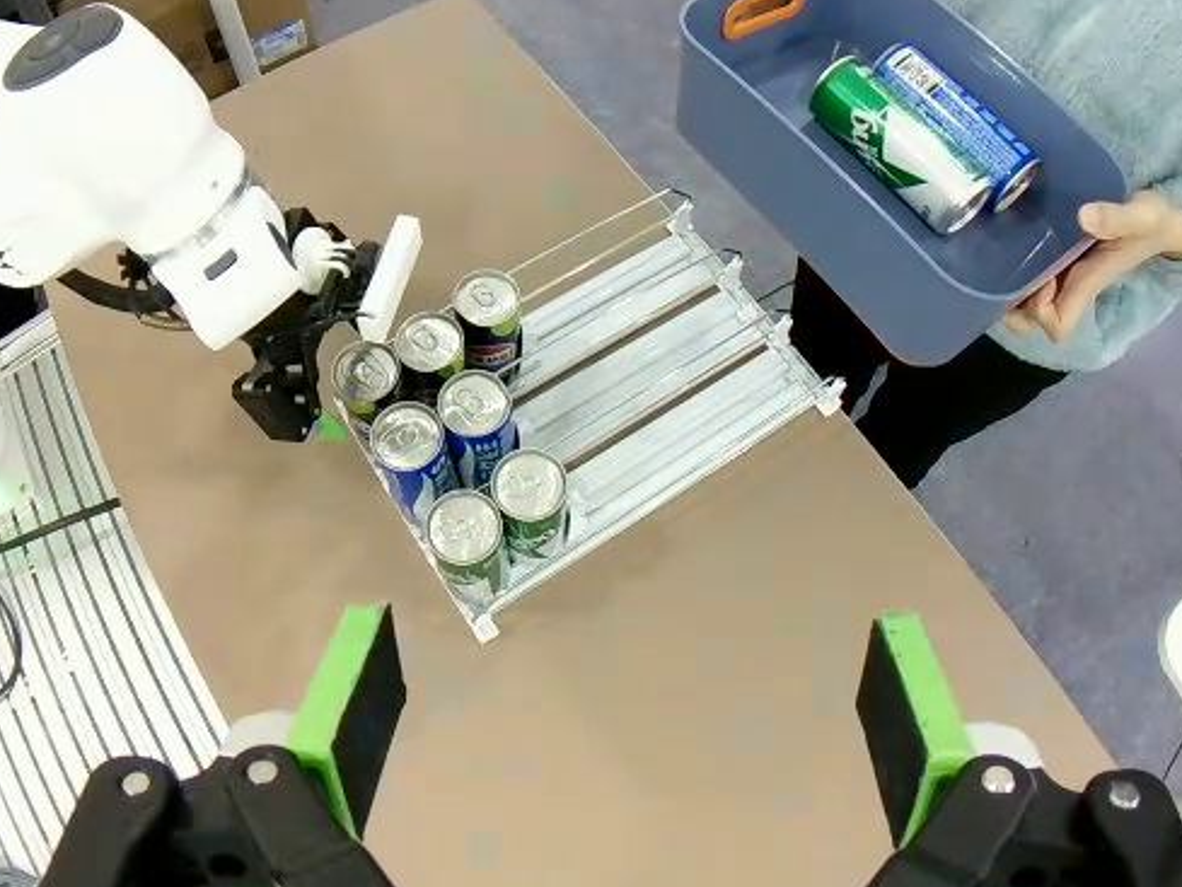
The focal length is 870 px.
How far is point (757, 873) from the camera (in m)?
0.600
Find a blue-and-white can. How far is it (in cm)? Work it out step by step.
Location: (477, 402)
Opposite edges: (447, 436), (510, 420)
Apparent span = √((510 − 447)² + (436 − 420)²) = 65 px
True span ≈ 4.5 cm
Distance from the camera = focal length × true span ÷ apparent span = 870 × 4.5 ÷ 65 = 60.2 cm
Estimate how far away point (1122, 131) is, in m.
0.545
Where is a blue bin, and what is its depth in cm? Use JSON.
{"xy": [922, 288], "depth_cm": 50.3}
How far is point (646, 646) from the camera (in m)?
0.674
